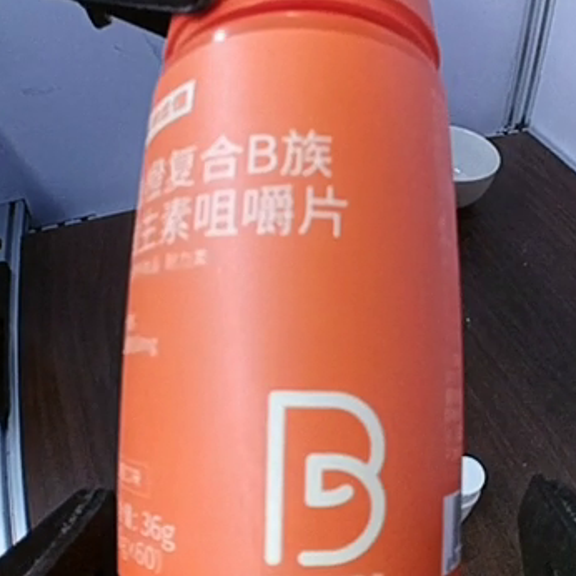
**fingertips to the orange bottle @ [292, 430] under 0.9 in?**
No

